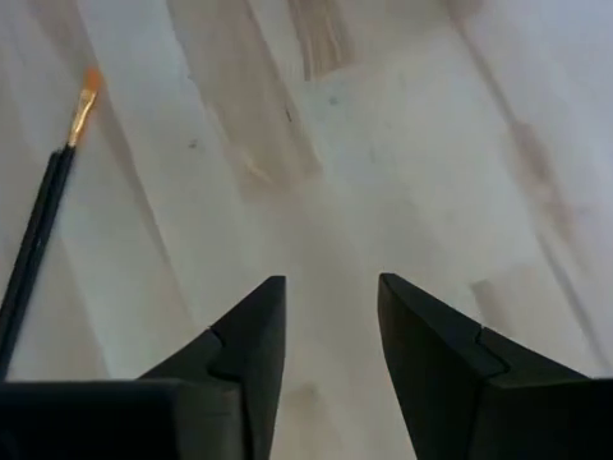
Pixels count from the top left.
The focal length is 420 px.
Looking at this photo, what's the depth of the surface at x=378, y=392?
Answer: 20.1 centimeters
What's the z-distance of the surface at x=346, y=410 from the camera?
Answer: 19.9 centimeters
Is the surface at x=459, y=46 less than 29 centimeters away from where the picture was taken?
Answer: yep
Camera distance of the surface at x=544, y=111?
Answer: 22.1 centimeters
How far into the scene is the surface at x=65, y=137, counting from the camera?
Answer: 21.5 centimeters
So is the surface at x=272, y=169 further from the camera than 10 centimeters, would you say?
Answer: yep
